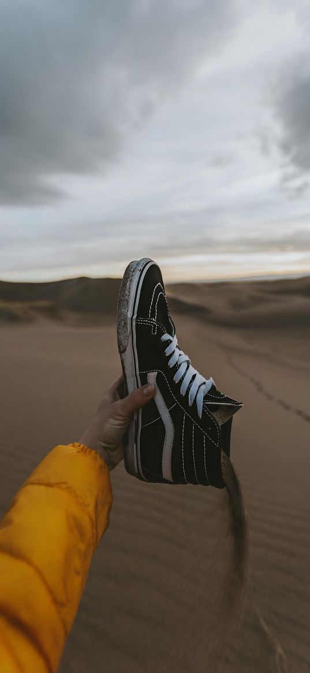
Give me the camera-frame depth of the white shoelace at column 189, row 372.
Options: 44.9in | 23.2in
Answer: 23.2in
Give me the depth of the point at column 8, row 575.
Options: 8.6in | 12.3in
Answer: 12.3in
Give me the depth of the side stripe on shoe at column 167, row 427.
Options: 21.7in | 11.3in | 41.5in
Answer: 21.7in
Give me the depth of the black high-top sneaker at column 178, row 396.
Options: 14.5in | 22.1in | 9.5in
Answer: 22.1in
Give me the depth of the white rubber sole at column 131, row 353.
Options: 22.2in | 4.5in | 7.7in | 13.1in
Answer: 22.2in
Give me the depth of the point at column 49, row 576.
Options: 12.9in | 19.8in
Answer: 12.9in
